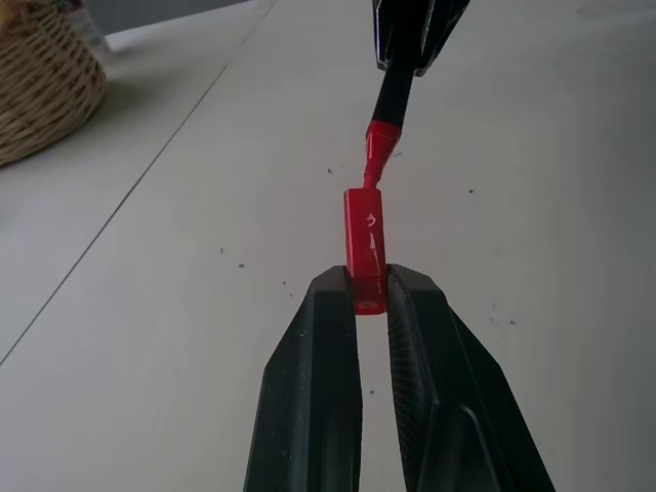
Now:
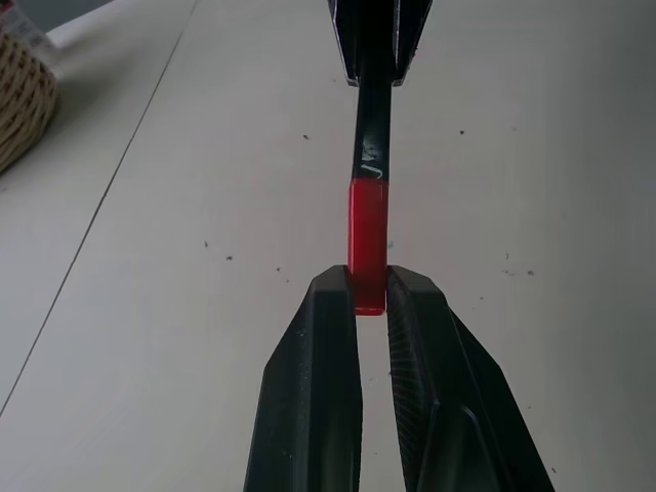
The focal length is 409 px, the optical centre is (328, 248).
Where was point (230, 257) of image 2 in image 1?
[241, 265]
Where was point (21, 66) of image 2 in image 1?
[79, 61]
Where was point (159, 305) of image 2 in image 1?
[165, 298]
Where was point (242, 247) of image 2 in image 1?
[253, 257]
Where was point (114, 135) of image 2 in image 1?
[150, 137]
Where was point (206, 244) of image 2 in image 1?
[221, 251]
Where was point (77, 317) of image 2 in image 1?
[84, 295]
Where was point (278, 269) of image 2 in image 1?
[284, 282]
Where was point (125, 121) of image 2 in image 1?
[163, 126]
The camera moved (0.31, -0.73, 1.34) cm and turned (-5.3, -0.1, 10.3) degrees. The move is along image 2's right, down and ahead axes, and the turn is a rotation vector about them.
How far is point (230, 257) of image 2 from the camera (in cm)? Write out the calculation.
In image 1: (241, 265)
Lens distortion: small
With the camera's turn undone = (241, 265) rotated by (5.3, 0.1, -10.3) degrees = (243, 243)
Disparity in y = 243 - 257 = -14 px
Pixels from centre = 243 - 248 = -5 px
Depth = (focal length × move down - pixels from centre × move ahead) / disparity = (409 × (-0.73) - (-5) × 1.34) / (-14) = (-298.57 - (-6.7)) / (-14) = -291.87 / (-14) = 20.8 cm
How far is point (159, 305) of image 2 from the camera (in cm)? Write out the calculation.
In image 1: (165, 298)
Lens distortion: small
With the camera's turn undone = (165, 298) rotated by (5.3, 0.1, -10.3) degrees = (176, 288)
Disparity in x = 176 - 159 = 17 px
Pixels from centre = 176 - 328 = -152 px
Depth = (focal length × move right - pixels from centre × move ahead) / disparity = (409 × 0.31 - (-152) × 1.34) / 17 = (126.79 - (-203.68)) / 17 = 330.47 / 17 = 19.4 cm
